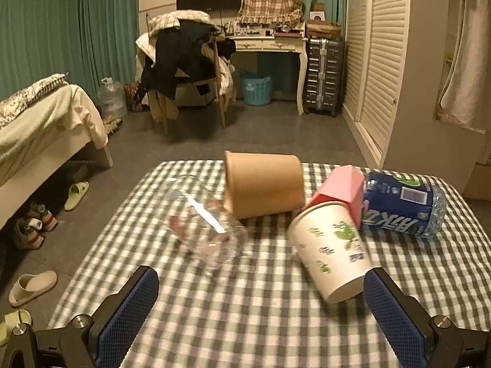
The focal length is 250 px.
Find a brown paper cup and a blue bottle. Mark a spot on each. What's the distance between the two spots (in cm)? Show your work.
Brown paper cup: pixel (264, 184), depth ~ 27.8 cm
Blue bottle: pixel (401, 204), depth ~ 26.1 cm
Offset in the image plane ~ 16.4 cm
Depth offset = 27.8 - 26.1 = 1.7 cm
Straight-line distance = sqrt(offset in the image plane**2 + depth offset**2) = sqrt(16.4**2 + 1.7**2) = 16.5 cm
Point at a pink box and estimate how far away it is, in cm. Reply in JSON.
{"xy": [345, 184], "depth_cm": 28.1}
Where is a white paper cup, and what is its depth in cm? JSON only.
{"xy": [322, 234], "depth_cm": 21.8}
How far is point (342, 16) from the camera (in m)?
1.840
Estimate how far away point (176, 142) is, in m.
1.676
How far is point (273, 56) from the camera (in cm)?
215.0
